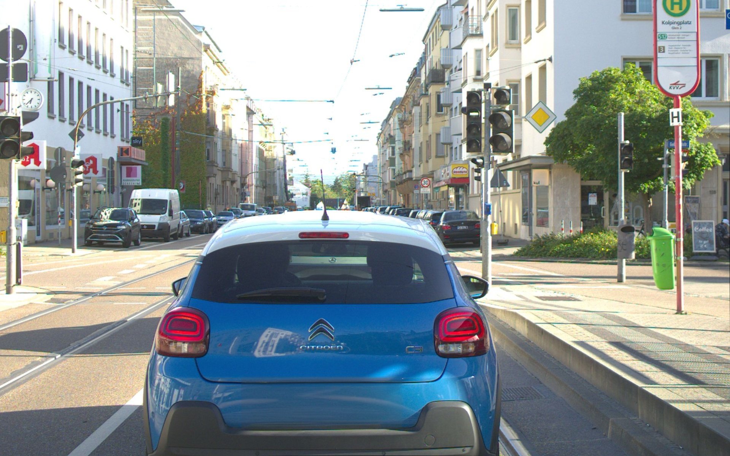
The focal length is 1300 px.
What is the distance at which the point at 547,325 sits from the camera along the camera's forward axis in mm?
13095

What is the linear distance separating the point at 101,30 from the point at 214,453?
59.9 meters

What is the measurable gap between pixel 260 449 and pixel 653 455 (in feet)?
9.29

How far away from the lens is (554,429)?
8.98 metres

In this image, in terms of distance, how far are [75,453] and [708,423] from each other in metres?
3.74

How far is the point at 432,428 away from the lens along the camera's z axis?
18.9 feet

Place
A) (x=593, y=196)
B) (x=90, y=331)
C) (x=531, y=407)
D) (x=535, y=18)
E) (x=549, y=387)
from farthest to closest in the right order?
(x=593, y=196), (x=535, y=18), (x=90, y=331), (x=549, y=387), (x=531, y=407)

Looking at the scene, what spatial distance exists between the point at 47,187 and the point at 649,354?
43.7 m

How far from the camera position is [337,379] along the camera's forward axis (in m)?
5.78

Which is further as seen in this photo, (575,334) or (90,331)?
(90,331)

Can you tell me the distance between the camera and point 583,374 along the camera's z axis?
1082 centimetres

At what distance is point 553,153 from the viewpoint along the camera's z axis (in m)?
47.1

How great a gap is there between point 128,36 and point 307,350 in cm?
6678

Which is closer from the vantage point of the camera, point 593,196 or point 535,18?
point 535,18

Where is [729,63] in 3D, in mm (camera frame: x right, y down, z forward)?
(13401, -5798, 47545)

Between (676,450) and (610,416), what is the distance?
1212 mm

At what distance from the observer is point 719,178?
158 ft

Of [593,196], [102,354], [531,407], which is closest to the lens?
[531,407]

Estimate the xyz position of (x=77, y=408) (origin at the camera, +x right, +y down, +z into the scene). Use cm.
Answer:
(-213, 138, 974)

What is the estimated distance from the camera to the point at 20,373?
1200 cm

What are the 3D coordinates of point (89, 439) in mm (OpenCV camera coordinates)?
(-1761, 1383, 8394)

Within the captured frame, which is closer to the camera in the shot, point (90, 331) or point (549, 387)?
point (549, 387)

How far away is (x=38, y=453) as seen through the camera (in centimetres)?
796
